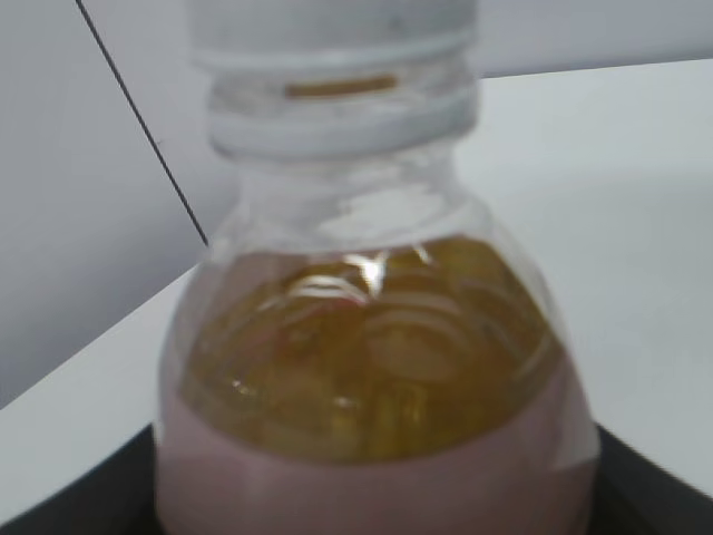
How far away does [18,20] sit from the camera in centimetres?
43.8

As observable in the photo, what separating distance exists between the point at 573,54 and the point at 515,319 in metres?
0.432

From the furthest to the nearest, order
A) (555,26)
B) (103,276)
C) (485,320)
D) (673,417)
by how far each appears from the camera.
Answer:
1. (555,26)
2. (103,276)
3. (485,320)
4. (673,417)

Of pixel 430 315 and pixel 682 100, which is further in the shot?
pixel 682 100

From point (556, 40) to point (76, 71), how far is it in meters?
0.491

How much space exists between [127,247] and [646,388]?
46.3 centimetres

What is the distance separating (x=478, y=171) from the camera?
46.4 centimetres

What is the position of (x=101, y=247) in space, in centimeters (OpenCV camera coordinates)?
(-24.0, -0.1, 51.9)

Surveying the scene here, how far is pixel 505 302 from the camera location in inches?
12.30

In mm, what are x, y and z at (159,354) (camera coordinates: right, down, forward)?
(-137, 74, 385)

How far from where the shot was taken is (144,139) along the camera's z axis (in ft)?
1.762

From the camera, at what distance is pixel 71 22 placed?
0.470m

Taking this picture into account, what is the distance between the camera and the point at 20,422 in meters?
0.370

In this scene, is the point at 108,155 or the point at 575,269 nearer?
the point at 575,269

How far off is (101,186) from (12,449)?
0.247 meters

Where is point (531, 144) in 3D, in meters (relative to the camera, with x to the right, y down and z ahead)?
(0.151, -0.090, 0.474)

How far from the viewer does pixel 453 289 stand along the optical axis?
0.334m

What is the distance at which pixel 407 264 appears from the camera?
1.213ft

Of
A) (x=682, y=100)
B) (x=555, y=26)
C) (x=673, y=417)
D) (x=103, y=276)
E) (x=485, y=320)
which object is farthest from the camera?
(x=555, y=26)

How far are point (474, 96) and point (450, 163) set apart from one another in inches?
6.22

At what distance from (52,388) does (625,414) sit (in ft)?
1.201

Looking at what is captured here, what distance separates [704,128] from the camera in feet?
1.336
